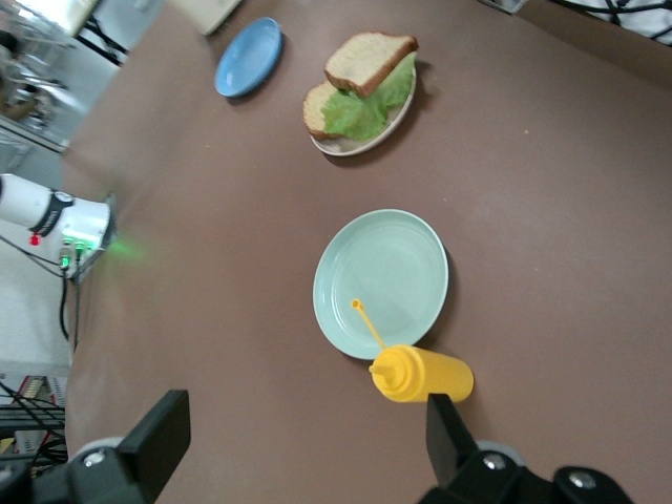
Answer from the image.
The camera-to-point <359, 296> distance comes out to 0.55 m.
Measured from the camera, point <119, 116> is 1.35 m away.
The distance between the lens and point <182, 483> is 0.65 m.
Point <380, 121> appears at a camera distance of 0.60 m.
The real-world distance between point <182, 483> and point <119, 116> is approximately 1.19 m.
